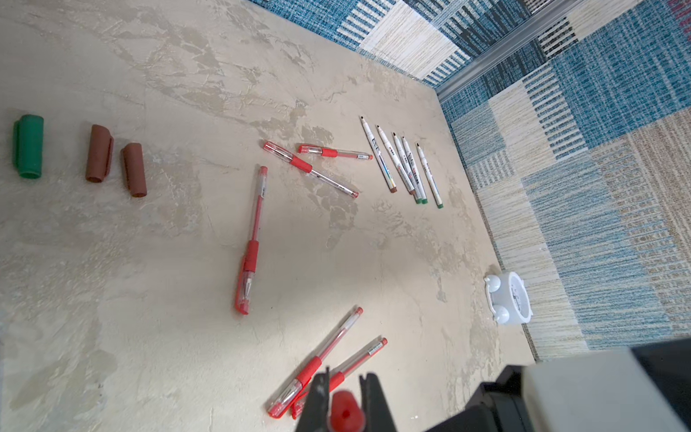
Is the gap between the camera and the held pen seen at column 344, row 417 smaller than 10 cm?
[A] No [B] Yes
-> B
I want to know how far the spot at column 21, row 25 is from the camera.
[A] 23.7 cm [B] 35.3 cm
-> A
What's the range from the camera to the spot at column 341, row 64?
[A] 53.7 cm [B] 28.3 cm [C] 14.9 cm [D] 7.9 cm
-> A
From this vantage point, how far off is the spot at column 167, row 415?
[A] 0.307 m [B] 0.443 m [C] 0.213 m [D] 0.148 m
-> C
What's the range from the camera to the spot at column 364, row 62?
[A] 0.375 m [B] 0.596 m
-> B
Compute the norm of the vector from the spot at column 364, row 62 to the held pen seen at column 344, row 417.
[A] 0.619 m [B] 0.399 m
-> A
